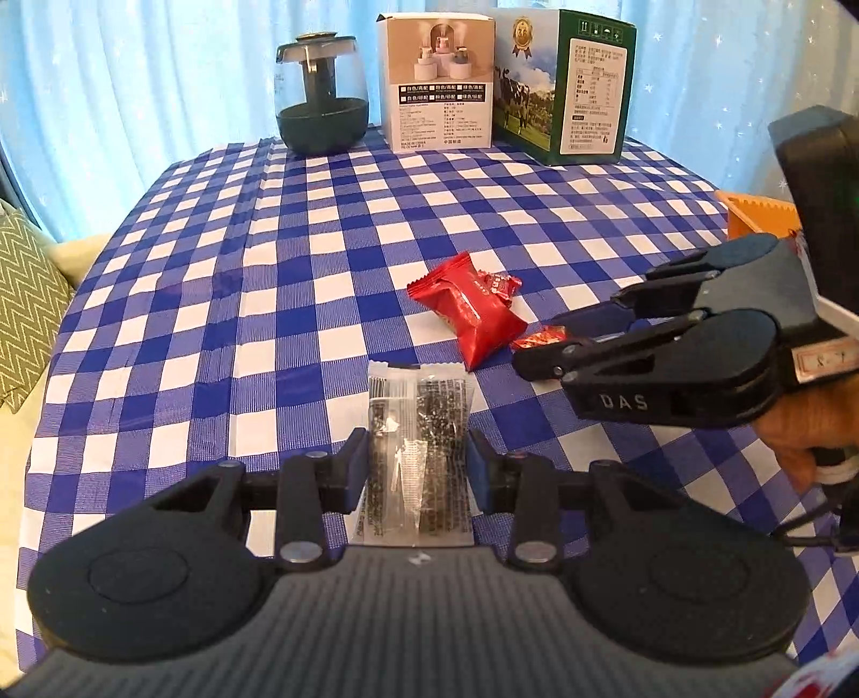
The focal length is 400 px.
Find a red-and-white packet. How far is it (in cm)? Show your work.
Position in the image: (451, 289)
Endpoints: (434, 268), (498, 348)
Apparent span = √((498 - 434)² + (348 - 268)²) = 102 px
Actual span ≈ 6.1 cm
Distance = focal length · actual span / apparent span = 400 · 6.1 / 102 = 23.9 cm
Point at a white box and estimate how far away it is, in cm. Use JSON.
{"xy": [436, 59], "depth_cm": 39.4}
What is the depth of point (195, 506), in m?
0.075
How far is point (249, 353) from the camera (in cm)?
23.7
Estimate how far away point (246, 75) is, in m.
0.623
